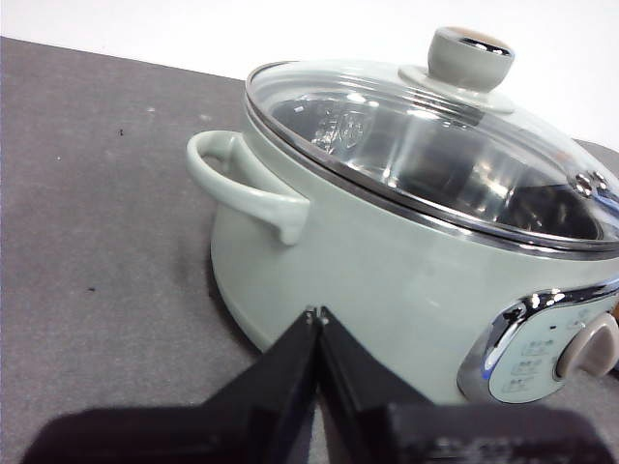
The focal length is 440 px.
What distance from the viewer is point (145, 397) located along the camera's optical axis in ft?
0.745

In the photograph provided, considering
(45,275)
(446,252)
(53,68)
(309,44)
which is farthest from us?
(309,44)

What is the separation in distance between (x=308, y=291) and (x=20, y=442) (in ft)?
0.472

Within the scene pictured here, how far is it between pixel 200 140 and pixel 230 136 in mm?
24

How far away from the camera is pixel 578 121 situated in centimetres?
95.8

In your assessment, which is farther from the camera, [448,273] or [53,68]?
[53,68]

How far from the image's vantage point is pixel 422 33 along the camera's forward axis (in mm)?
766

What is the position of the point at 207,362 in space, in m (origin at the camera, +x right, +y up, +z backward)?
(-0.063, -0.075, -0.254)

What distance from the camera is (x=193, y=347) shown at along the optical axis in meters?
0.260

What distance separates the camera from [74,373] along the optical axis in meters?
0.228

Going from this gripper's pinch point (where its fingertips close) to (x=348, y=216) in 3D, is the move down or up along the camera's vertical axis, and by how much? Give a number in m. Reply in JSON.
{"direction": "up", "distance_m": 0.034}

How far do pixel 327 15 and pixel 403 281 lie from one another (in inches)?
25.20

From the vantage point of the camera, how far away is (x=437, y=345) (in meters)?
0.201

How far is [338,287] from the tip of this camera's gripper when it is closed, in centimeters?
7.0

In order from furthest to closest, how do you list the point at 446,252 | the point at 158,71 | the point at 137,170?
1. the point at 158,71
2. the point at 137,170
3. the point at 446,252

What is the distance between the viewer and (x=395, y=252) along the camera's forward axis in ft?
0.609

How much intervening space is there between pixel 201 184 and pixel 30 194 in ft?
0.735

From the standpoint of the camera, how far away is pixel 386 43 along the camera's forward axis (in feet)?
2.494

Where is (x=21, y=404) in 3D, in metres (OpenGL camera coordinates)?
(-0.140, -0.082, -0.208)

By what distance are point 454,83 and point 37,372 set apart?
0.269m

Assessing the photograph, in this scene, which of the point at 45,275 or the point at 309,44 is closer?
the point at 45,275

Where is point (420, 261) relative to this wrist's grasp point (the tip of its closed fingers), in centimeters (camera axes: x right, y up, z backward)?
(4.3, 1.5, -5.1)

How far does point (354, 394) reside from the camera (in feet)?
0.269

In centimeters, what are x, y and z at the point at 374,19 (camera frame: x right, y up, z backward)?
(9.6, 35.4, -73.2)

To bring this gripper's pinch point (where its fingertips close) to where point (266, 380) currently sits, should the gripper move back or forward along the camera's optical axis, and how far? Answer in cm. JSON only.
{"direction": "back", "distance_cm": 4.5}

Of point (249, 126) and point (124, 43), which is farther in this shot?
point (124, 43)

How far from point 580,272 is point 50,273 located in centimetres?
29.7
